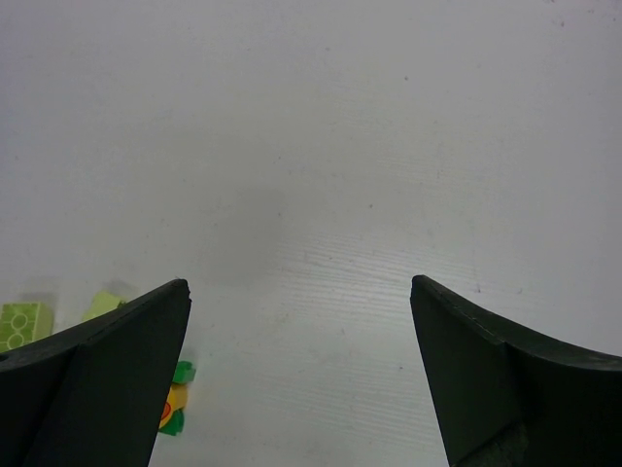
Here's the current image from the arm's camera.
Input: what is distance of point 230,303 to the camera
Output: 33.7 cm
Input: Please determine how far apart point 222,287 and point 230,303 are.
Output: 1.6 cm
Input: Point 376,432 from point 304,90, distance?
Output: 33.0 cm
Input: From this vantage point, how far off is point 304,90?
Output: 40.3 cm
Input: What's the camera's distance to point 222,287?
Output: 34.1 cm
Input: In the actual world, point 45,180 is how far from point 104,255?
Output: 10.3 cm
